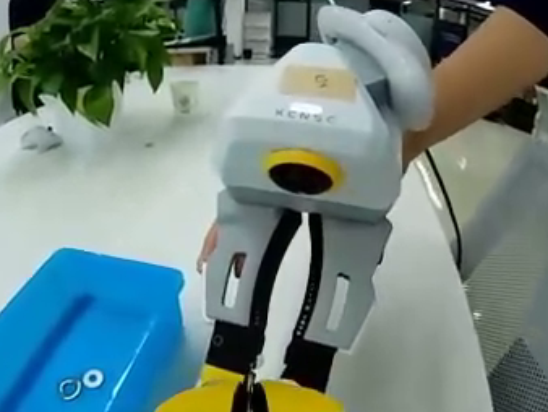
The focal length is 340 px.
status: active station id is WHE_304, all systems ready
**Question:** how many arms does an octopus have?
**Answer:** eight arms

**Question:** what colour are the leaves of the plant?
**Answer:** the leaves are green.

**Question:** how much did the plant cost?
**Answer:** can't tell that from a photo

**Question:** Say how far the potted plant @ <83, 42> is from the container @ <127, 299>. (Unit: millimeters) Digits only.
**Answer:** 405

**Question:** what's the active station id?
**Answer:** the active station id is WHE_304.

**Question:** Next: the spot at <41, 349> or the potted plant @ <83, 42>, which is closer to the camera?
**Answer:** spot at <41, 349>

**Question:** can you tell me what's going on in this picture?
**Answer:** someone's arm reaches over a white table with a pale gripper device, near an open tray holding a couple of small rings and a leafy plant.

